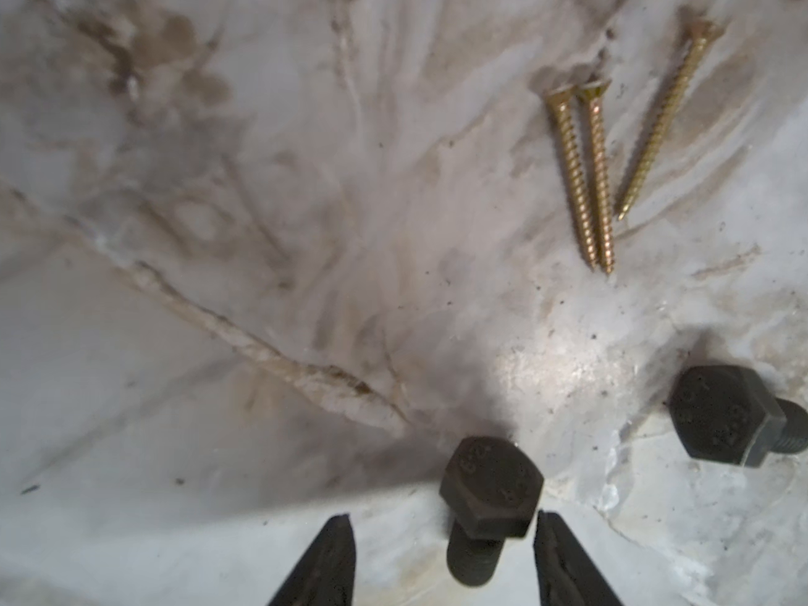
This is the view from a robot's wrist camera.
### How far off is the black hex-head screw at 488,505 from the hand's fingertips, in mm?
13

